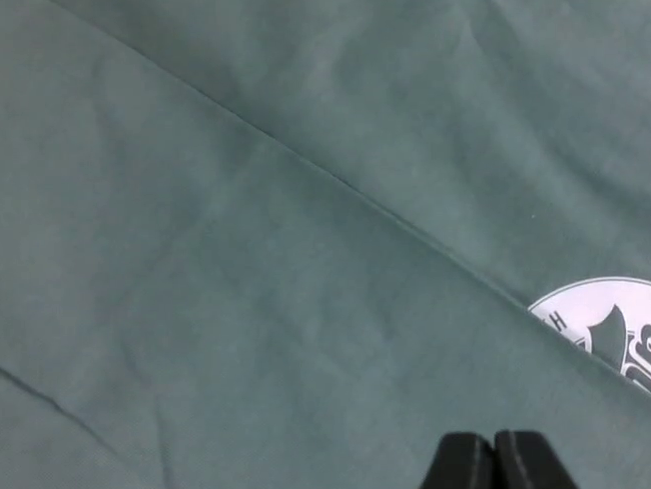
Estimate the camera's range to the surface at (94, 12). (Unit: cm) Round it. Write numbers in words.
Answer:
Thirty-one centimetres.
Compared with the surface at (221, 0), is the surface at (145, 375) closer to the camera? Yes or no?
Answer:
Yes.
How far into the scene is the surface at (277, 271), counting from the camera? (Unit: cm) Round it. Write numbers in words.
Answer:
Twenty-eight centimetres.
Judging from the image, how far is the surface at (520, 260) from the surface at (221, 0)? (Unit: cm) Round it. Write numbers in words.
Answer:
Thirteen centimetres.
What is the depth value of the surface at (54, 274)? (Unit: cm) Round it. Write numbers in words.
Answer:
Twenty-eight centimetres.
